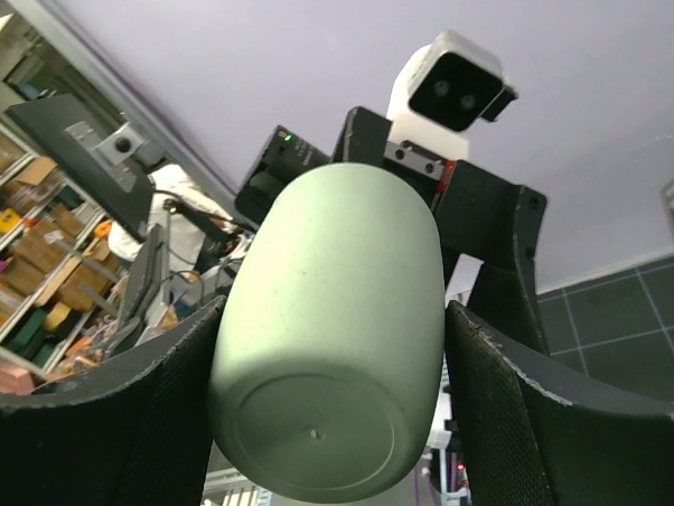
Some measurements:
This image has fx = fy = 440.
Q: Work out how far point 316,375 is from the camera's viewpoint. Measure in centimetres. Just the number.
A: 9.7
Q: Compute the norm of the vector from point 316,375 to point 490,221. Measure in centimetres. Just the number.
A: 19.4
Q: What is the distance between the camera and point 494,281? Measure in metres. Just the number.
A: 0.240
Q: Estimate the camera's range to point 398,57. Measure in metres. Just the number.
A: 0.557
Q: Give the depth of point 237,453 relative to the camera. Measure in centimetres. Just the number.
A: 11.1
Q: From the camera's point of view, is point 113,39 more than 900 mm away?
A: no
